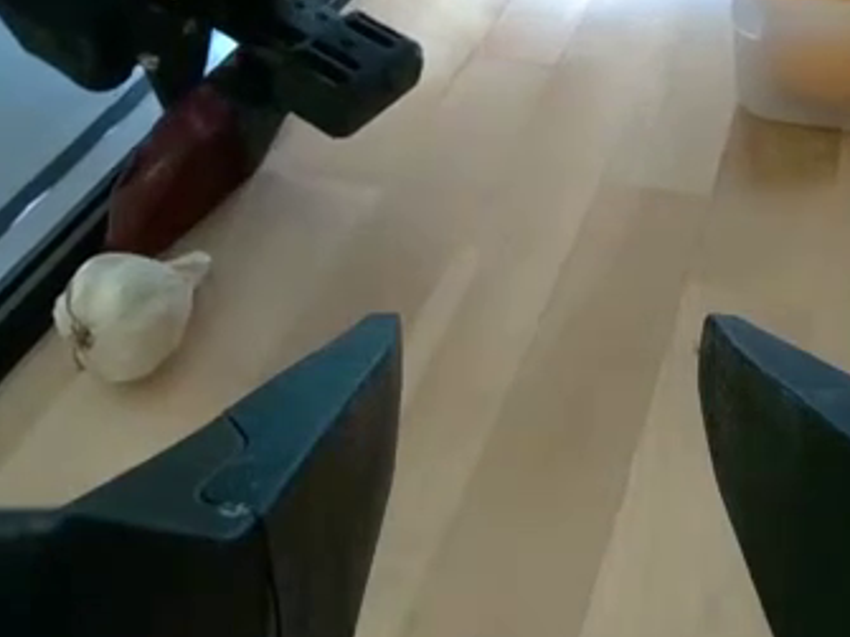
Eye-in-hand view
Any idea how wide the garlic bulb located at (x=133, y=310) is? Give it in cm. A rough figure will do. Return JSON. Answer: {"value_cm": 5}
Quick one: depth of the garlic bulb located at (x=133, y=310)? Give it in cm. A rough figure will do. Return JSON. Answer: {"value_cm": 29}
